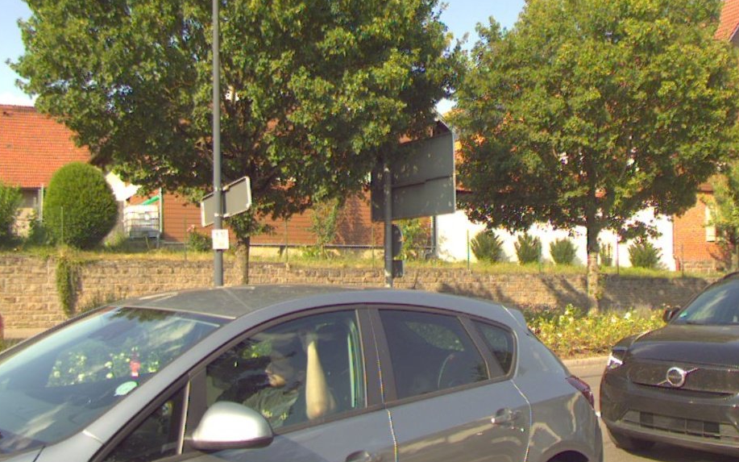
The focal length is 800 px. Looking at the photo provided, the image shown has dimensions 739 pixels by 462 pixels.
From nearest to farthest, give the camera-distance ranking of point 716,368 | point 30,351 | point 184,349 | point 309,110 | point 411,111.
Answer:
point 184,349
point 30,351
point 716,368
point 309,110
point 411,111

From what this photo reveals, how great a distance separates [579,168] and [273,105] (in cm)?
881

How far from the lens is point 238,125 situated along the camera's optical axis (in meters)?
13.7

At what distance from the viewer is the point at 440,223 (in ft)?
99.7

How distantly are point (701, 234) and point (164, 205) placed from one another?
76.6 ft

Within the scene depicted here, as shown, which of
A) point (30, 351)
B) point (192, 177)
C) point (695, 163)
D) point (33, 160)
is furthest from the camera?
point (33, 160)

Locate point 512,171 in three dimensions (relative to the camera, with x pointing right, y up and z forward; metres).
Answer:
(3.20, 1.28, 18.39)

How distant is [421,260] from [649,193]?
363 inches

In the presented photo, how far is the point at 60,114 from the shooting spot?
45.5 ft

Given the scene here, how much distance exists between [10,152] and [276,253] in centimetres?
1885

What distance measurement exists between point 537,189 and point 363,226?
11.2 metres

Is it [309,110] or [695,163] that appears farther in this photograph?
[695,163]

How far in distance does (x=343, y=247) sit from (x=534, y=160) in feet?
40.2

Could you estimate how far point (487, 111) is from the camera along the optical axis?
61.0 feet

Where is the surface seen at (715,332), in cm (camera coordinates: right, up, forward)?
(280, -80, 662)

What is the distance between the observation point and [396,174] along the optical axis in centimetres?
1556

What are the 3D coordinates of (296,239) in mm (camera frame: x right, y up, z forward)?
(-2553, -272, 27615)

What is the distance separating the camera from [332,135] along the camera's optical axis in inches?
520

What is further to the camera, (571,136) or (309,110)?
(571,136)

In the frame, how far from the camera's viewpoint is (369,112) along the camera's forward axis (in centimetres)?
1243

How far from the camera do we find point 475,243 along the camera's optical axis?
99.7 ft

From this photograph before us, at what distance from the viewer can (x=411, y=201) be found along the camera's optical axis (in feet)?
50.1

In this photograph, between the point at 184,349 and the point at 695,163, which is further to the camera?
the point at 695,163
